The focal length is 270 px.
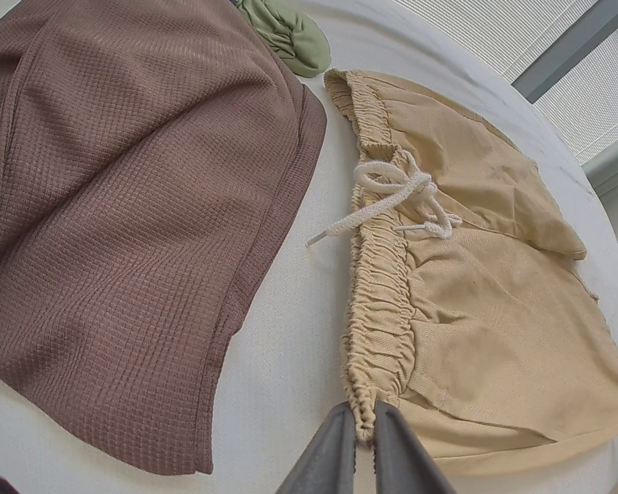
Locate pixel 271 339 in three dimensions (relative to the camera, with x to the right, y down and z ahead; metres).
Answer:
(-0.020, 0.047, 0.136)

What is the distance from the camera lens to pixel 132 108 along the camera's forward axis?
4.68 inches

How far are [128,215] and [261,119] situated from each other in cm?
10.4

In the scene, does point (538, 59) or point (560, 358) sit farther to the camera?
point (538, 59)

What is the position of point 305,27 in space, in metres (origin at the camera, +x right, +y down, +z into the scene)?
(-0.013, -0.234, 0.245)

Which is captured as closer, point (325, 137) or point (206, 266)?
point (206, 266)

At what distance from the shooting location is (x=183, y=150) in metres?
0.138

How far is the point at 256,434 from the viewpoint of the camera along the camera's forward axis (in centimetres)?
11.1

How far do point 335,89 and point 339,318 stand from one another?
0.230m

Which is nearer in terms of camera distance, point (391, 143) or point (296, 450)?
point (296, 450)

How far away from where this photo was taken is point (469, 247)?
18.7cm

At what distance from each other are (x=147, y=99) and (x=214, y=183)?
58 millimetres

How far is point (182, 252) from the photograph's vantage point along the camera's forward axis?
0.122 meters

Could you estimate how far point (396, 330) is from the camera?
0.116 metres

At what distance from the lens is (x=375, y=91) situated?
0.780 ft

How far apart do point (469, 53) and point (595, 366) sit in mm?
1108

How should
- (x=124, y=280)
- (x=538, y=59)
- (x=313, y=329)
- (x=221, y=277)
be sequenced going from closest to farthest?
(x=124, y=280), (x=221, y=277), (x=313, y=329), (x=538, y=59)

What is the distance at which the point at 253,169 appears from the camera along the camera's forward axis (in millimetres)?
168

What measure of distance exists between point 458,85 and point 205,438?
25.40 inches

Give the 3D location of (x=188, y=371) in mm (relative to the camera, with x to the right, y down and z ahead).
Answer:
(-48, 47, 96)

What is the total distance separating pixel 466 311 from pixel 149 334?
18.0cm

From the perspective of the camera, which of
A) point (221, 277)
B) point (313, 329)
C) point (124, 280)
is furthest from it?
point (313, 329)

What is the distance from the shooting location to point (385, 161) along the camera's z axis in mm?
194
